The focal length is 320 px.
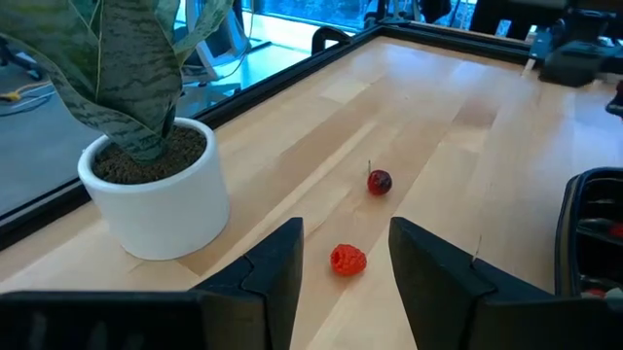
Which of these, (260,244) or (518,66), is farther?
(518,66)

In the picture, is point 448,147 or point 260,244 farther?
point 448,147

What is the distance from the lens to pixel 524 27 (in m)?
0.79

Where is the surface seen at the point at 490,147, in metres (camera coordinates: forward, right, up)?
(0.373, 0.209, 0.037)

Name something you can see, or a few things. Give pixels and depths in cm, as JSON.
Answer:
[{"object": "dark red cherry", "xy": [379, 182], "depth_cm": 29.8}, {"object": "raspberry", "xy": [347, 260], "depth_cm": 23.0}]

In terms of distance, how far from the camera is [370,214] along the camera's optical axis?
0.930ft

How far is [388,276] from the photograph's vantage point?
0.23 meters

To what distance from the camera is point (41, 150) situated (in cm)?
164.4

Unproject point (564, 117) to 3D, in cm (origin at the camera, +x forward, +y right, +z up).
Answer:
(43.7, 34.9, 8.6)

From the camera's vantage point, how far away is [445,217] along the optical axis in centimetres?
28.3

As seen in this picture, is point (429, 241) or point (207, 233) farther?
point (207, 233)

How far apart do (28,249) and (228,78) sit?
2113 mm

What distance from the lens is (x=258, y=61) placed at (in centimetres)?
257.0

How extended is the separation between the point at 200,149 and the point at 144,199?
0.182 feet

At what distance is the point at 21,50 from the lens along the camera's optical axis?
14.4 centimetres

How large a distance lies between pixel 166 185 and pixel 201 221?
0.149 feet

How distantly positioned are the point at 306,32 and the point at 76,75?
338.5 centimetres

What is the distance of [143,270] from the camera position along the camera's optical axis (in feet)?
0.76
